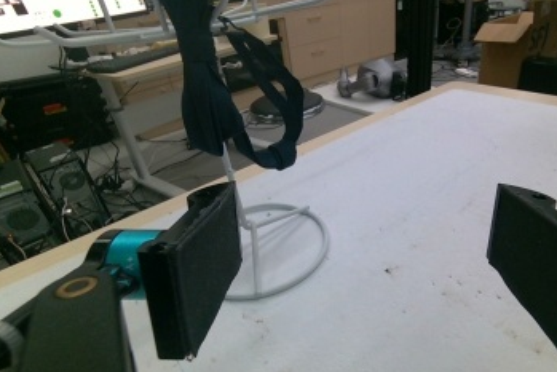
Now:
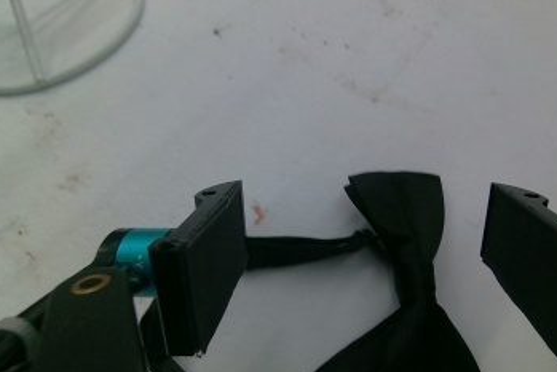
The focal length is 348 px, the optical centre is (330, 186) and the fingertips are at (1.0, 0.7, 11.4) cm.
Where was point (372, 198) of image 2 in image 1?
out of view
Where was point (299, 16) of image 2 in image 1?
[453, 266]
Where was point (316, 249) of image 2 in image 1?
out of view
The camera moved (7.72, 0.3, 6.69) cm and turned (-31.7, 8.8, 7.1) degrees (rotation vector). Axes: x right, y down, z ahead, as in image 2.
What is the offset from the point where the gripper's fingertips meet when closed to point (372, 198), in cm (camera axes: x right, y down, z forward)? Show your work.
In image 1: out of view, so can't triangulate
Depth by eye ≈ 15.7 cm
Right of the camera = (x - centre x) · depth / focal length = (372 - 330) · 15.7 / 348 = 1.9 cm
Down from the camera = (y - centre y) · depth / focal length = (198 - 186) · 15.7 / 348 = 0.5 cm
From the fingertips = (right, down, depth) - fingertips = (1.9, 0.5, 15.7) - (1.0, 0.7, 11.4) = (0.9, -0.2, 4.3) cm
Between the fingers? no
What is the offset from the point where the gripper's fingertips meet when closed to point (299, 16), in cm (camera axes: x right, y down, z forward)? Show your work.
In image 1: (453, 266)
Lens distortion: small
Corrected for the turn = (453, 266) rotated by (31.7, -8.8, -7.1) degrees = (395, 56)
Parallax in x = 395 - 299 = 96 px
Pixels from centre = 395 - 330 = 65 px
Depth = (focal length · move right - pixels from centre · move ahead) / parallax = (348 · 7.72 - 65 · 6.69) / 96 = (2686.56 - 434.85) / 96 = 2251.71 / 96 = 23.5 cm
Right of the camera = (x - centre x) · depth / focal length = (299 - 330) · 23.5 / 348 = -2.1 cm
Down from the camera = (y - centre y) · depth / focal length = (16 - 186) · 23.5 / 348 = -11.5 cm
From the fingertips = (right, down, depth) - fingertips = (-2.1, -11.5, 23.5) - (1.0, 0.7, 11.4) = (-3.1, -12.2, 12.1) cm
Between the fingers? no
